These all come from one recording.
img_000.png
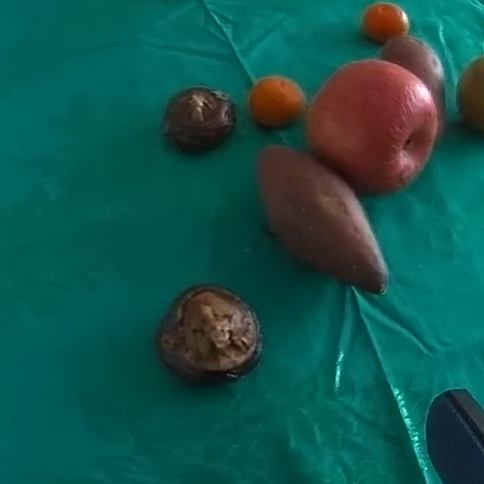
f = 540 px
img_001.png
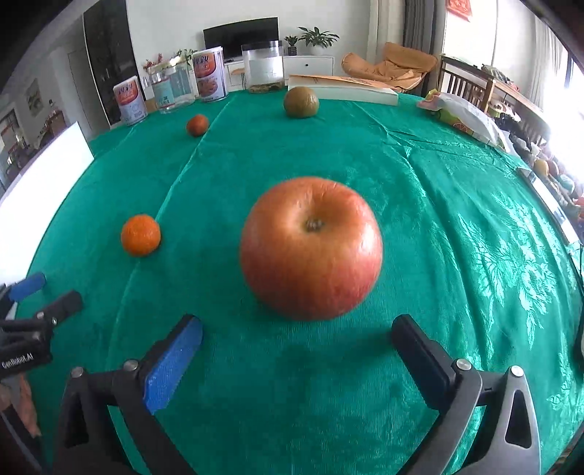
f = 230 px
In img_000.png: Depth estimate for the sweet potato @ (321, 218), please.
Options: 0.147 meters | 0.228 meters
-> 0.228 meters
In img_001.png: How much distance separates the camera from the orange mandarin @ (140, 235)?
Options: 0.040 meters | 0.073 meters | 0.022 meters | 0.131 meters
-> 0.131 meters
